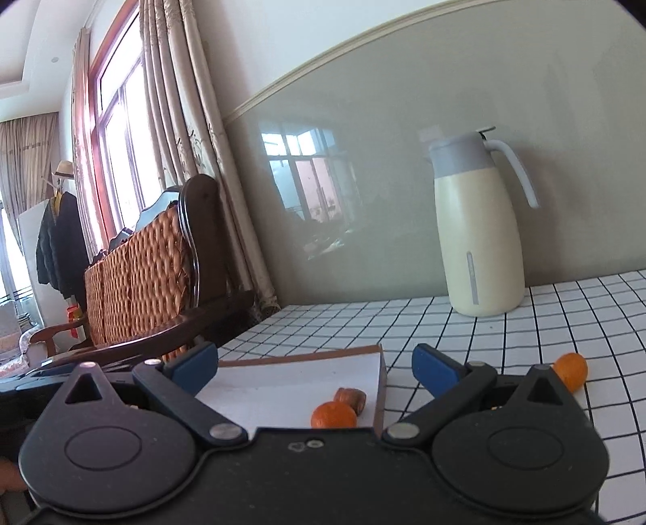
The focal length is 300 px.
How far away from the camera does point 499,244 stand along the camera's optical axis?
0.364m

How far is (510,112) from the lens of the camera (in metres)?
0.388

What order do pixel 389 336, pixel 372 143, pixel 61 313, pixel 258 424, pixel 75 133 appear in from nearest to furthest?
pixel 258 424 < pixel 389 336 < pixel 372 143 < pixel 75 133 < pixel 61 313

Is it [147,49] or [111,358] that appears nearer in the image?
[111,358]

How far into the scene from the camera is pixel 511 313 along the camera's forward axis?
0.373 m

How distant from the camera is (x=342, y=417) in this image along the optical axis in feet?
0.808

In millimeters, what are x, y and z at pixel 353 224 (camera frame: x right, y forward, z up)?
(80, 638, 106)

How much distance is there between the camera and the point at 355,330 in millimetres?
505

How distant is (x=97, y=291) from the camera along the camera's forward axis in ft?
4.467

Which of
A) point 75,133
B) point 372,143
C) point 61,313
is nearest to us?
point 372,143

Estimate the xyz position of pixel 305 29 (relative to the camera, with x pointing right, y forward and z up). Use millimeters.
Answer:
(-25, 555, 596)

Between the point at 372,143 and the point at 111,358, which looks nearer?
the point at 111,358

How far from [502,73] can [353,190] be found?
0.397 meters

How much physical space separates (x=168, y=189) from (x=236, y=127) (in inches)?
11.56

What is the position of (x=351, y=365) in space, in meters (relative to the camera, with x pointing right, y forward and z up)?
(0.041, 0.342, -0.107)

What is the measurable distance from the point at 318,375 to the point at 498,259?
29.2 centimetres

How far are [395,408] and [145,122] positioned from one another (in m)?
1.570

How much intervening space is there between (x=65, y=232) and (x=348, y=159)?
2.183 meters

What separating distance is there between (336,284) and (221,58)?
2.544 ft

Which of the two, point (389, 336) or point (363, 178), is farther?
point (363, 178)

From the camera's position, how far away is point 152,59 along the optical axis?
739 millimetres

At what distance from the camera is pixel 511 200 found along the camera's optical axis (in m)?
0.435

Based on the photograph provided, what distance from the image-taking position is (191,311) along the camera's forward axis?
0.659m
